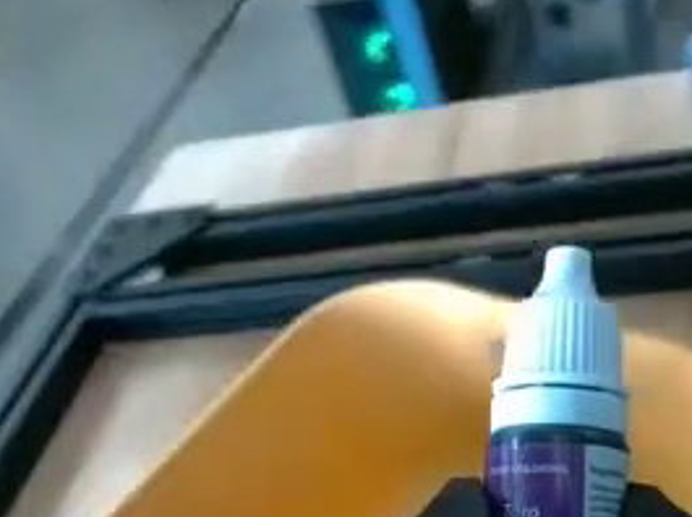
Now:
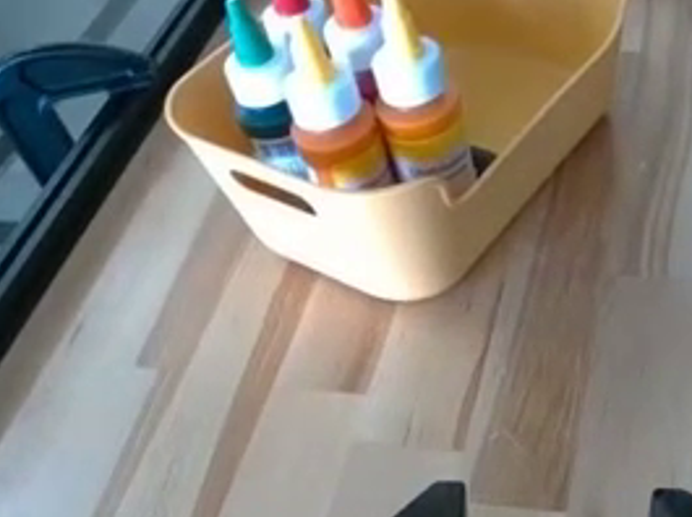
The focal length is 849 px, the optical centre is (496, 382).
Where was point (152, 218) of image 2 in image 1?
out of view
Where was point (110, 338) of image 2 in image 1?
out of view
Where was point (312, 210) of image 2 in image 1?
out of view
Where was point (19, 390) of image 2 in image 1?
out of view
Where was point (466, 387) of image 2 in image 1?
out of view
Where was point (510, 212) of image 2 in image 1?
out of view
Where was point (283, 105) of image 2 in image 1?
out of view
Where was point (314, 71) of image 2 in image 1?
out of view
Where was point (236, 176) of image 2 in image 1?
out of view
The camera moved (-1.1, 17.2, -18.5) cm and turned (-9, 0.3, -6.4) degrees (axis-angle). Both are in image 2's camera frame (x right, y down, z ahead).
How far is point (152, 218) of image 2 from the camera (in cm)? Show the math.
Match in image 1: out of view, so can't triangulate
Estimated depth ≈ 44.6 cm
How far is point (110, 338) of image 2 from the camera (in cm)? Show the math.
Match in image 1: out of view, so can't triangulate
Estimated depth ≈ 39.7 cm
